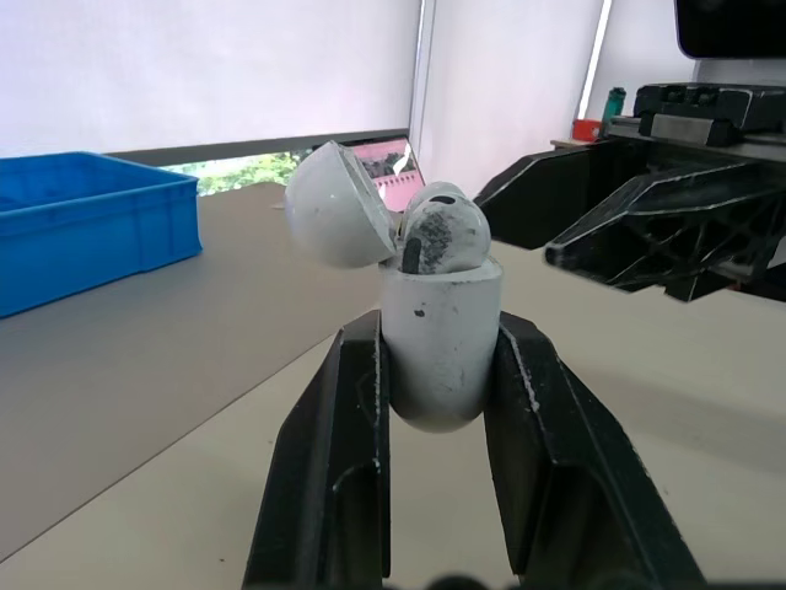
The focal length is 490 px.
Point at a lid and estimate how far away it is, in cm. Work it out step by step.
Position in the image: (334, 221)
Endpoints: (303, 161), (366, 266)
Apparent size = sqrt((366 - 303)^2 + (266 - 161)^2) = 122 px
Actual size: about 1.9 cm
Distance = focal length * actual size / apparent size = 490 * 1.9 / 122 = 7.6 cm
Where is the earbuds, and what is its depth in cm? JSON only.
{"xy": [445, 232], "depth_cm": 7.5}
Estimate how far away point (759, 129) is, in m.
0.129
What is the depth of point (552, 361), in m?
0.074
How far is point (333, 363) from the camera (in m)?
0.075
